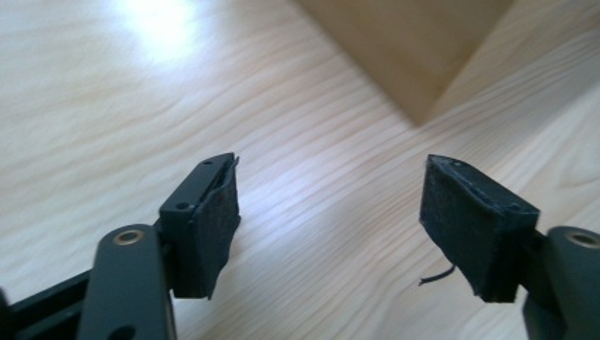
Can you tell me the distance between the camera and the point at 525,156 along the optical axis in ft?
0.506

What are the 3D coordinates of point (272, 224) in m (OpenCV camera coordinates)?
(-0.011, 0.021, 0.121)

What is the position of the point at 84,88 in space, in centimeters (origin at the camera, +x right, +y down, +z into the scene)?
(-9.9, -3.7, 13.9)

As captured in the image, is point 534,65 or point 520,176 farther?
point 534,65

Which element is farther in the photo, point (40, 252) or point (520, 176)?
point (520, 176)

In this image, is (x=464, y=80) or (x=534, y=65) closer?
(x=464, y=80)

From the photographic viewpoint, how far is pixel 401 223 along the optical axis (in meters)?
0.129

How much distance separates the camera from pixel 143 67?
149 mm

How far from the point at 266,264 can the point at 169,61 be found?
11.1 centimetres

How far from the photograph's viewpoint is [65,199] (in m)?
0.115

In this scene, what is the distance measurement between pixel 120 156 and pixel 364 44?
12.5 centimetres

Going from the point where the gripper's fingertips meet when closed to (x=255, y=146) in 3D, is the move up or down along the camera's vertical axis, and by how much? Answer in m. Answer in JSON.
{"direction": "up", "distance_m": 0.018}

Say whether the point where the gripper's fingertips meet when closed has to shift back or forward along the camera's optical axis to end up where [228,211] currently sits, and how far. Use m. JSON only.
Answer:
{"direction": "back", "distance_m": 0.026}

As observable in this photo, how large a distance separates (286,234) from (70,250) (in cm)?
7.7

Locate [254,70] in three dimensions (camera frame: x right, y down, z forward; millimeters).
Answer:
(-24, -52, 158)

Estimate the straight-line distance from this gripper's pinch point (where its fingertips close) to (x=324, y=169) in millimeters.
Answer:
24

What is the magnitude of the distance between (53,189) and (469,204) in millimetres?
142

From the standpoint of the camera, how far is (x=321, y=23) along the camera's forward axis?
0.175m

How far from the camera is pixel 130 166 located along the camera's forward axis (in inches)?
4.92

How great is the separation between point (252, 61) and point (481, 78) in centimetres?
11.4

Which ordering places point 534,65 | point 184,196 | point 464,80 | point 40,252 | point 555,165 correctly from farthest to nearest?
point 534,65 → point 555,165 → point 464,80 → point 40,252 → point 184,196

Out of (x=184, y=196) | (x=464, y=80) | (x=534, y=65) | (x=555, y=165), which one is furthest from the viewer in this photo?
(x=534, y=65)

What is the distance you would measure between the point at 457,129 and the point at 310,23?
10.3cm

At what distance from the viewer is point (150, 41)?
0.518ft

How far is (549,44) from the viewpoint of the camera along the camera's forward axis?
7.08 inches

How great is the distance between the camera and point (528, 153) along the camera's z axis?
155mm

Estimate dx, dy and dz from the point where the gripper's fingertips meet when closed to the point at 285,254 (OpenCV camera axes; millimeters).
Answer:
(-15, 24, 3)
